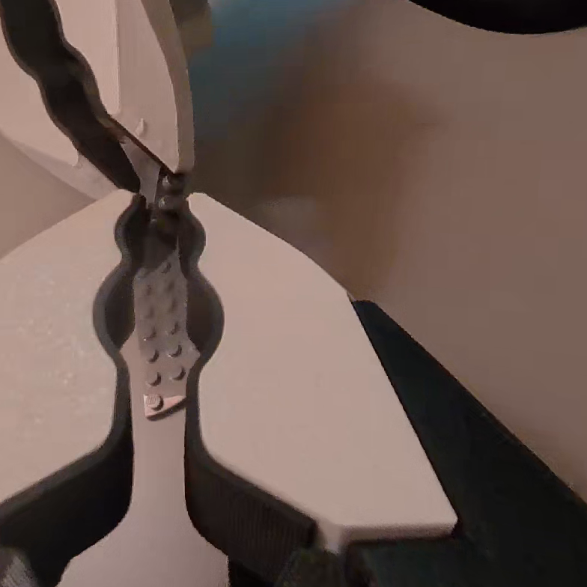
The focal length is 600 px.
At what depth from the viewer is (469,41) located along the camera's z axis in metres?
0.239

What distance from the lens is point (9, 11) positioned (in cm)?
14.8

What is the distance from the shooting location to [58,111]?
0.481 feet

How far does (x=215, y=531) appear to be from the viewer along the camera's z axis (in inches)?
2.99

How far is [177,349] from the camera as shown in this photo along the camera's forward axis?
0.644 feet

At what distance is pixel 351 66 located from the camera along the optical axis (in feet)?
0.795

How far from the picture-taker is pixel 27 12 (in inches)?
6.06

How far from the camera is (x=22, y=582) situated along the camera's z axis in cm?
5.5

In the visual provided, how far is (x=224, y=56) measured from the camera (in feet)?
0.841
